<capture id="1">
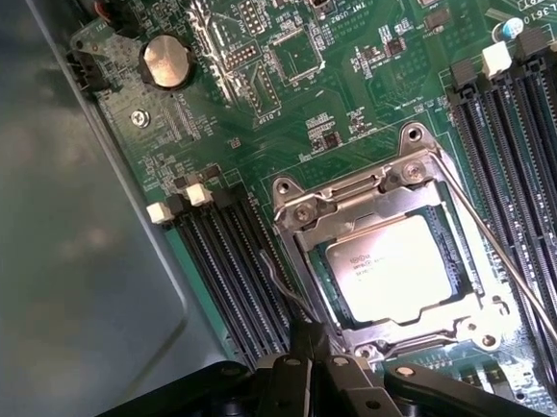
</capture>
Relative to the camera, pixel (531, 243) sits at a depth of 15 cm.
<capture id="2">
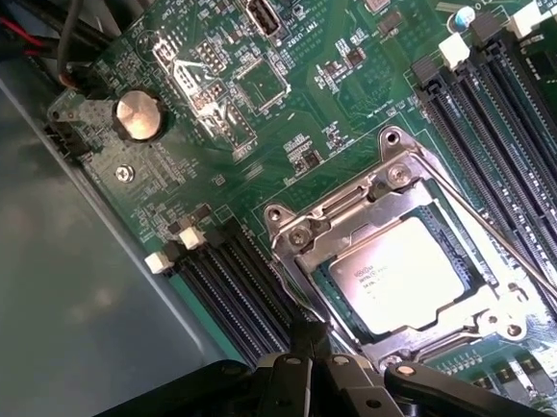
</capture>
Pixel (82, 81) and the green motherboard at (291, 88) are 8 cm apart.
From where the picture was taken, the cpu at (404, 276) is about 15 cm away.
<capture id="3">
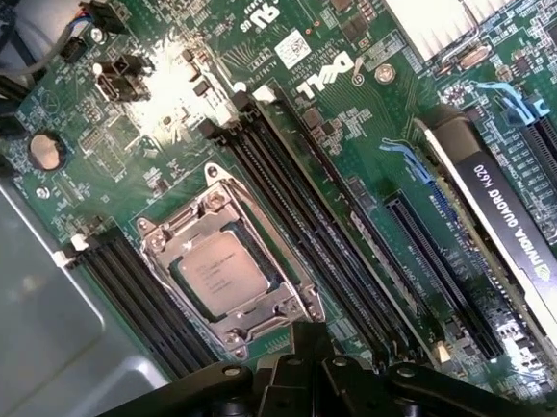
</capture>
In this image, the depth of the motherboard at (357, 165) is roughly 18 cm.
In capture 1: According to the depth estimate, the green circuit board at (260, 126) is 16 cm from the camera.
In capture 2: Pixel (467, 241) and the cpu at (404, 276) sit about 3 cm from each other.
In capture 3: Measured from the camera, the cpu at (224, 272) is 20 cm away.
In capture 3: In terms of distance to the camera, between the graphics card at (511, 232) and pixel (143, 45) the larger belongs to pixel (143, 45).
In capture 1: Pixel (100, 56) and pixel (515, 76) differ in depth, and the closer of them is pixel (515, 76).
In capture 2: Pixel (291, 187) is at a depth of 16 cm.
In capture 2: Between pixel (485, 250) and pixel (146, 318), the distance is 14 cm.
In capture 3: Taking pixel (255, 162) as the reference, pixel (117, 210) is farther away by 3 cm.
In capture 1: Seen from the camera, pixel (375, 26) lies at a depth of 14 cm.
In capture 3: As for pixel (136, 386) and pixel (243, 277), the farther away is pixel (136, 386).
